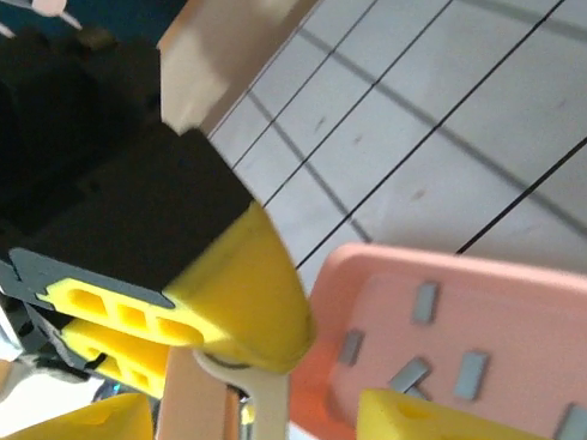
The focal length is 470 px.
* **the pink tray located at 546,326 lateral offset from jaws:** Right: 7 inches.
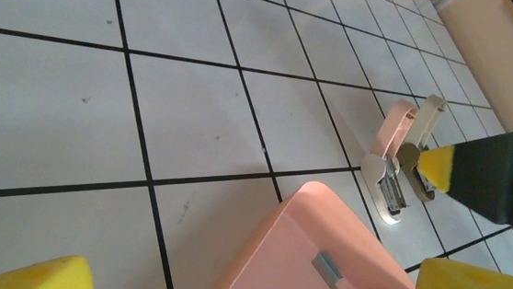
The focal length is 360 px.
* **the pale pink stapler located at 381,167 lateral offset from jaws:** Right: 5 inches.
